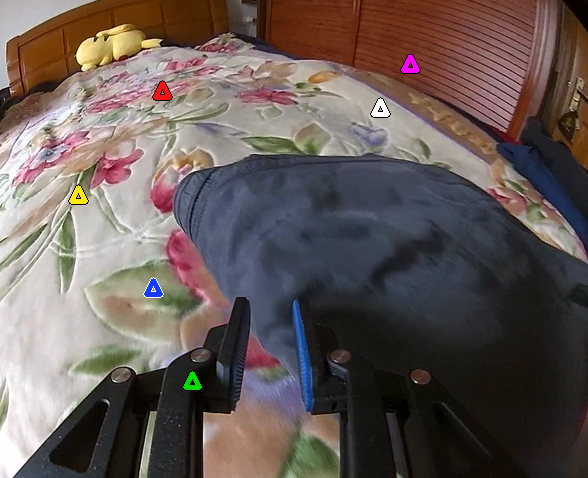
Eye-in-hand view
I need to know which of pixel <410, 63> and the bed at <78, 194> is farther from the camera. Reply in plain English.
Pixel <410, 63>, it's more distant.
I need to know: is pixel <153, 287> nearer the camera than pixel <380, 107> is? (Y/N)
Y
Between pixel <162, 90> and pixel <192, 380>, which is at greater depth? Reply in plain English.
Pixel <162, 90>.
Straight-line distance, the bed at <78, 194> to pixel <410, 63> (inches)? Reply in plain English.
About 37.8 in, straight-line.
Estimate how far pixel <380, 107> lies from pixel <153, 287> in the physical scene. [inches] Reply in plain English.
approx 21.8 in
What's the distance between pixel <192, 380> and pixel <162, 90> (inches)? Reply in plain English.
I get 31.0 in.
